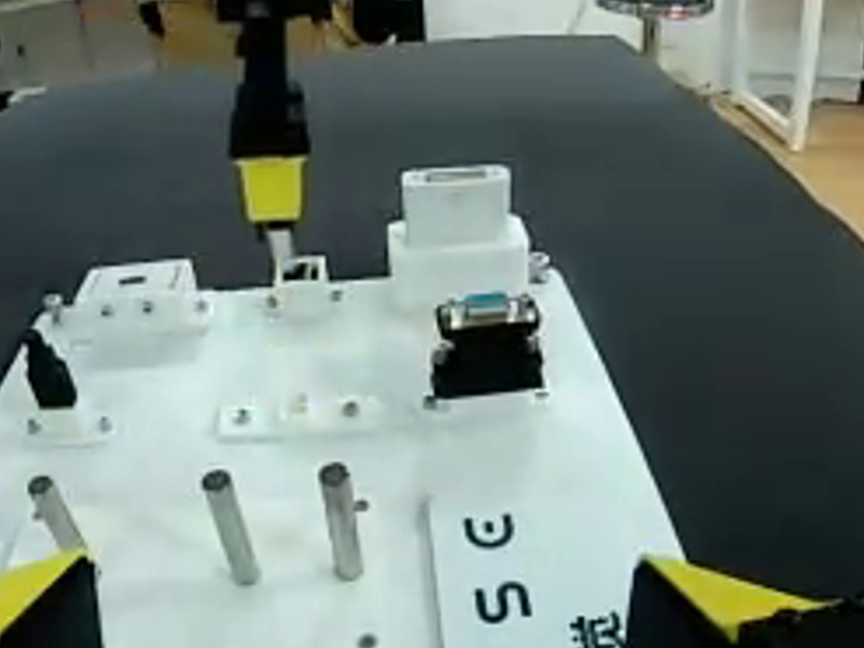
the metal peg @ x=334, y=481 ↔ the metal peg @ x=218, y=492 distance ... 0.029 m.
